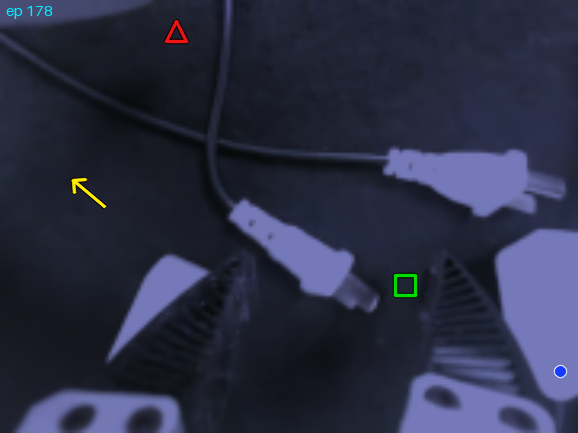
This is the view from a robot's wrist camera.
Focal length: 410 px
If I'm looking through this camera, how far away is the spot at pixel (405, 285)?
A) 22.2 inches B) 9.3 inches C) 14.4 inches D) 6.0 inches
D) 6.0 inches
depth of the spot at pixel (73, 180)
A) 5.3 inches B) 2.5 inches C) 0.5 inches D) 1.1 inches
A) 5.3 inches
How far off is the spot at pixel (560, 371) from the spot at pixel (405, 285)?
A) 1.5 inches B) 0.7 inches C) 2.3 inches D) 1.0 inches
C) 2.3 inches
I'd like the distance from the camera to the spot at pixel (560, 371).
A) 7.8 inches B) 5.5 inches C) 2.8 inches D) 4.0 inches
B) 5.5 inches
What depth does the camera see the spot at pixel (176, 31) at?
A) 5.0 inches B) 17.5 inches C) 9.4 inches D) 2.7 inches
A) 5.0 inches
